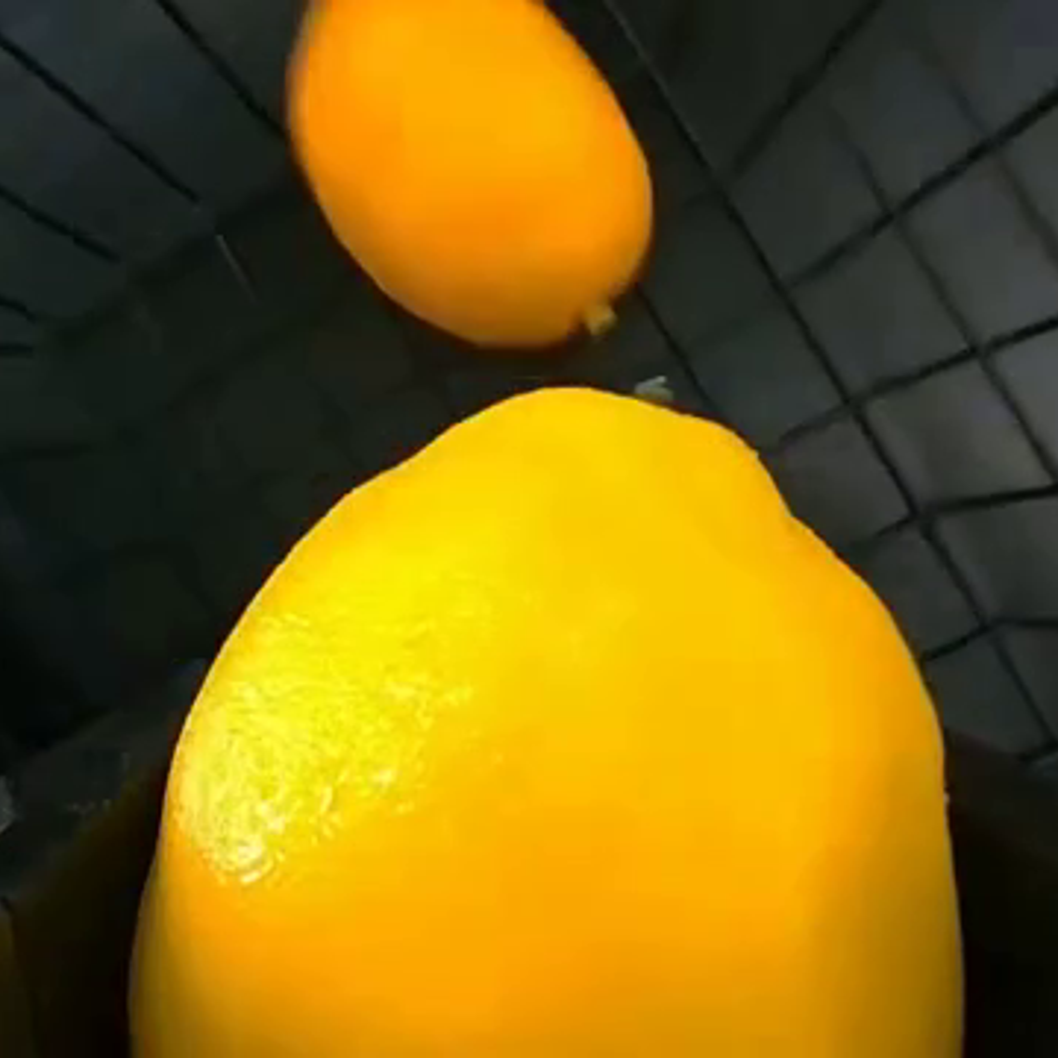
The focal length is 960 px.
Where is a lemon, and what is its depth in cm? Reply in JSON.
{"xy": [565, 768], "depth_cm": 6.3}
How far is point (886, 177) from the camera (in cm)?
20.0
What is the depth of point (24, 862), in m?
0.063
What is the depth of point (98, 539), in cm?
23.9
